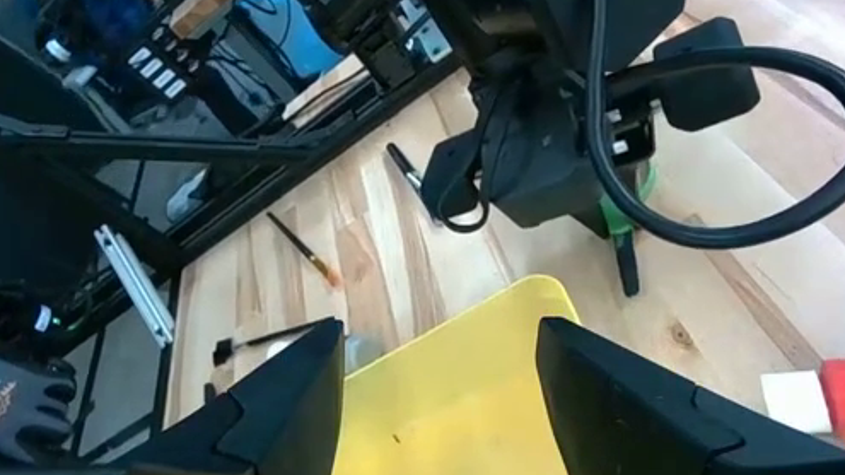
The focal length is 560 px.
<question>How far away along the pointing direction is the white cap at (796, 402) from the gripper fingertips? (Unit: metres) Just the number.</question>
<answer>0.105</answer>
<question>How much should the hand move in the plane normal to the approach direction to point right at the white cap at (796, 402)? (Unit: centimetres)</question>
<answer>right 16.1, down 8.8</answer>
